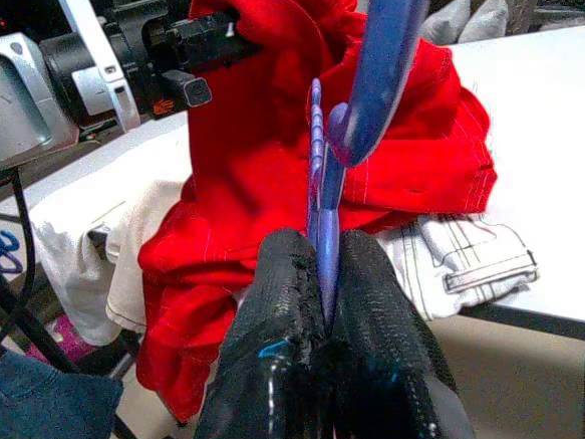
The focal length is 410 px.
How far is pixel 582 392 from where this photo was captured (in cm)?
81.2

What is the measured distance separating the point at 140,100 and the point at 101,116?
0.022 metres

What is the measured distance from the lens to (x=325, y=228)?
0.275 ft

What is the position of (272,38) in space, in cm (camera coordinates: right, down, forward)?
(-1.1, -10.2, 22.7)

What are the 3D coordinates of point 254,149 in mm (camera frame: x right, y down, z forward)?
(-28, -51, 291)

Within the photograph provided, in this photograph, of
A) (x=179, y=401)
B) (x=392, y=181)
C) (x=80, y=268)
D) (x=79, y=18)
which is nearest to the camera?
(x=79, y=18)

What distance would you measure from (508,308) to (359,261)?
0.195 m

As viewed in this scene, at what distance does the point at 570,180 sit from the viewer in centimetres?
32.2

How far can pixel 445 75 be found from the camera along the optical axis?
0.905 ft

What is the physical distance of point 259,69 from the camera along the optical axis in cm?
25.9

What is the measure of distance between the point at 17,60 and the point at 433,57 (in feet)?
0.781

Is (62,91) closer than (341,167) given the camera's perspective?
No

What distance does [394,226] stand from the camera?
27.9cm

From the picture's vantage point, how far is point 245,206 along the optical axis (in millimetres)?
298

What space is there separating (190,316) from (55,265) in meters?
0.342

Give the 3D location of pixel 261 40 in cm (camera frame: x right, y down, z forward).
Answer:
(-1.8, -10.1, 22.8)

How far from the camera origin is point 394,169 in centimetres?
26.0

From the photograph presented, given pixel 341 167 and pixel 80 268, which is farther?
pixel 80 268

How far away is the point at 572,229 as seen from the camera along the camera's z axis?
0.276 m

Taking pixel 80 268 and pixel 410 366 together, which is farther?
pixel 80 268

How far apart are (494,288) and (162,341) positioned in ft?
0.792

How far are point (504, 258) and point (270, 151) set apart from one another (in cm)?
16.6

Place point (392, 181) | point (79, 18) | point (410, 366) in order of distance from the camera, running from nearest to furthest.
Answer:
1. point (410, 366)
2. point (79, 18)
3. point (392, 181)
